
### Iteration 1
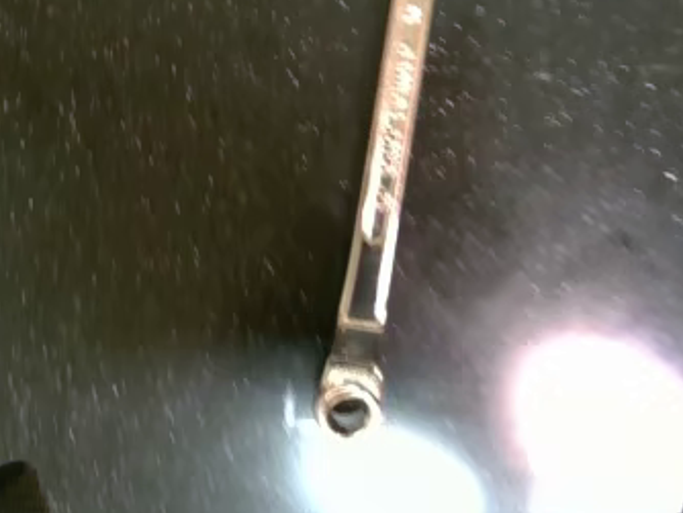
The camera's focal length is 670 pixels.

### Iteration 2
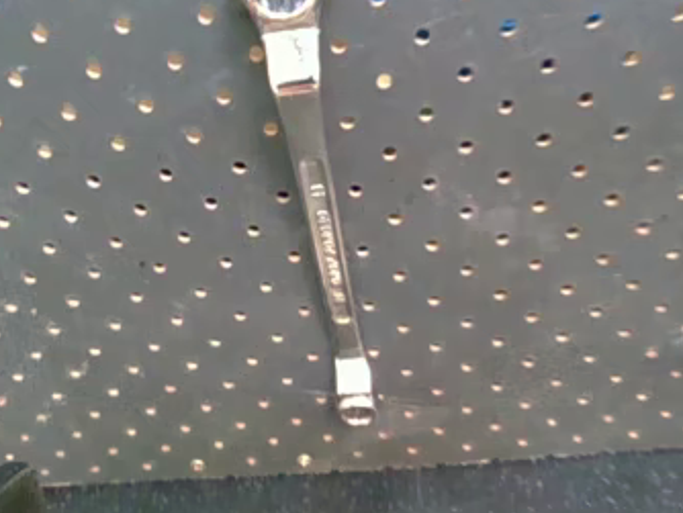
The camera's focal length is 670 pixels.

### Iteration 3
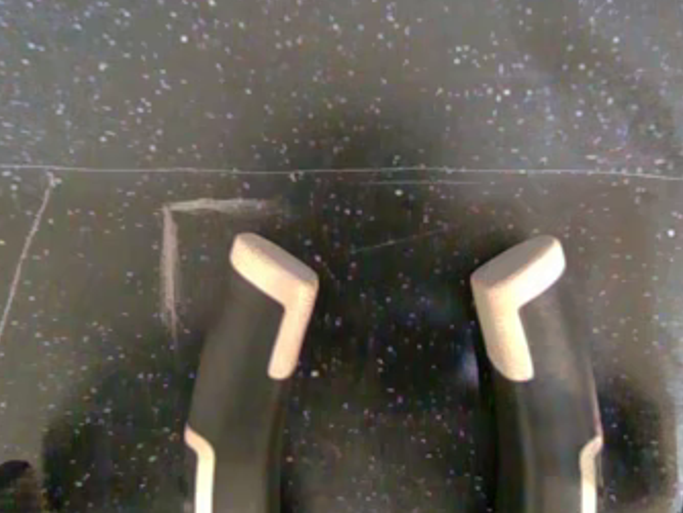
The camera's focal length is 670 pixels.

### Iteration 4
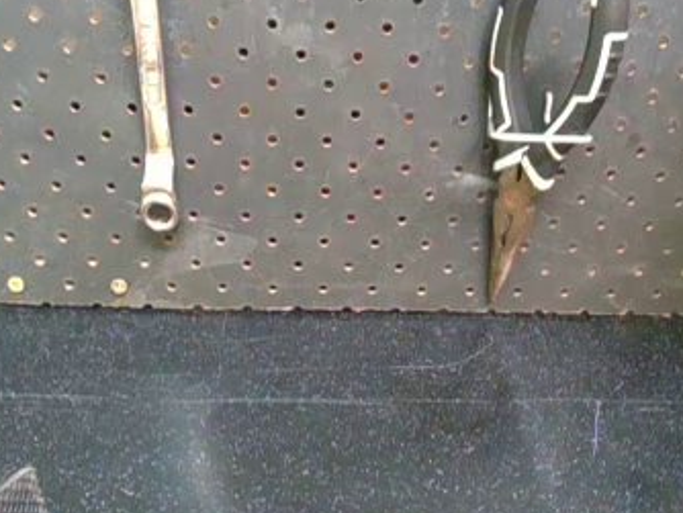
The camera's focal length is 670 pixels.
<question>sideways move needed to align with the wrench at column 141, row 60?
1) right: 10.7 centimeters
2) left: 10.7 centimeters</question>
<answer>2</answer>
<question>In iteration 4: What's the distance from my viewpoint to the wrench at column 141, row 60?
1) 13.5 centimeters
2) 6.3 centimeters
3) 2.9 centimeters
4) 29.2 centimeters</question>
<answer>4</answer>
